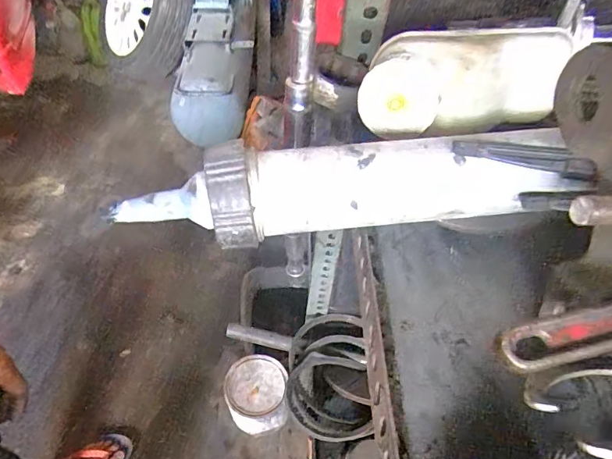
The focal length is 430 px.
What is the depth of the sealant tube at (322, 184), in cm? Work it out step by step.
Edge pixels: (110, 208), (596, 187)
Actual span ≈ 30.7 cm
Span in pixels = √((596 − 110)² + (208 − 187)²) = 486 px
Depth = focal length × actual span ÷ span in pixels = 430 × 30.7 ÷ 486 = 27.2 cm
